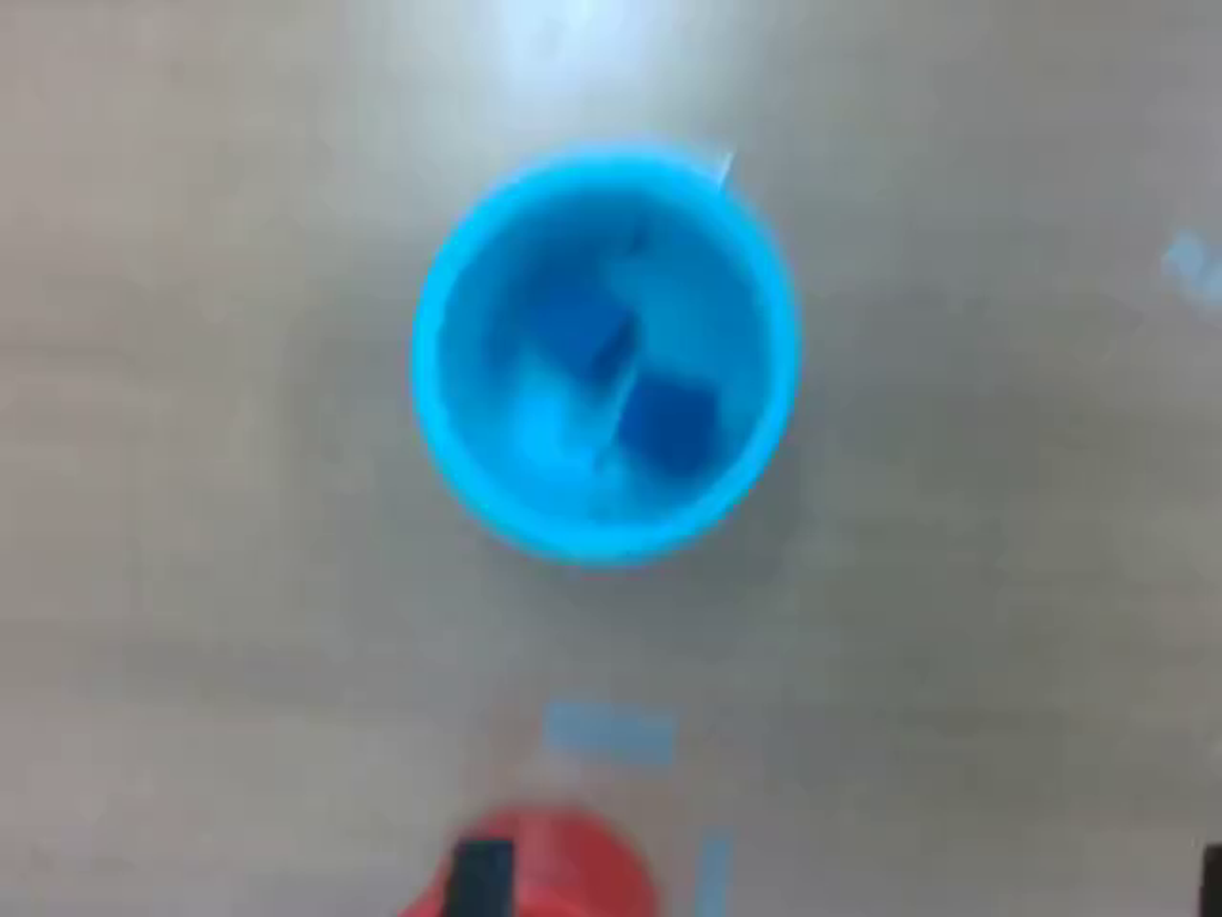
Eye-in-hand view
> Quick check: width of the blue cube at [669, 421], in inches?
roughly 1.1 inches
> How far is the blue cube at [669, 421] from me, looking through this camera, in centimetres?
It's about 35.9 centimetres away.
